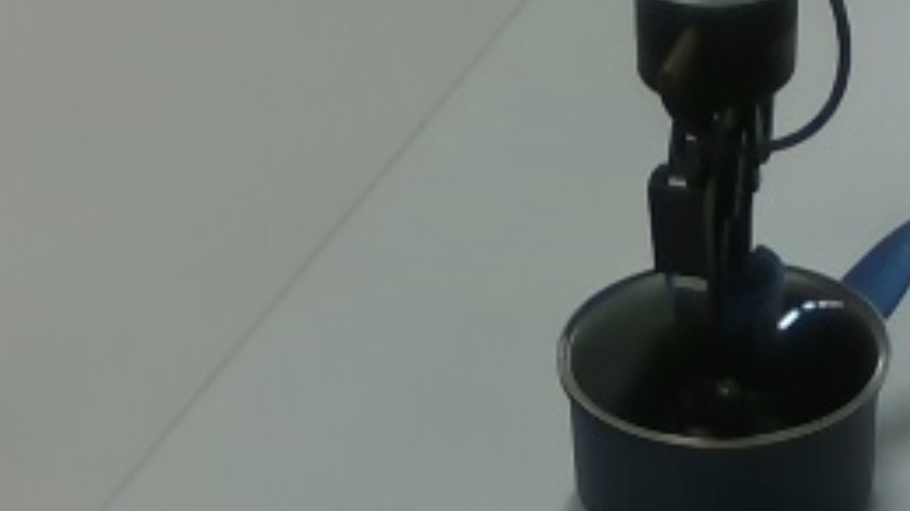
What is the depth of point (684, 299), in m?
1.02
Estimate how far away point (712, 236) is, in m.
1.00
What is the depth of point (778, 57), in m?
0.96
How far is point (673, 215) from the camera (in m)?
0.97
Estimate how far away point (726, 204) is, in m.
1.00
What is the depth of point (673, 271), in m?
0.99
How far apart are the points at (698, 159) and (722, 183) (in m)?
0.03
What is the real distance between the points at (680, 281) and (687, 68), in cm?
11.3
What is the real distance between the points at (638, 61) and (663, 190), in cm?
6.4
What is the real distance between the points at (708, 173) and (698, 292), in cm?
6.4
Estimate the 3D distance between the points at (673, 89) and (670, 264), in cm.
8.3
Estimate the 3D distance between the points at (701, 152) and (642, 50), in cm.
5.3
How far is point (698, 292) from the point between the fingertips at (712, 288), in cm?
4.9
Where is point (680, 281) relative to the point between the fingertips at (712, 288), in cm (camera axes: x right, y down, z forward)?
-1.9, -0.1, -4.8
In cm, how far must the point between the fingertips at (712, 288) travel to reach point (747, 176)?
5.9
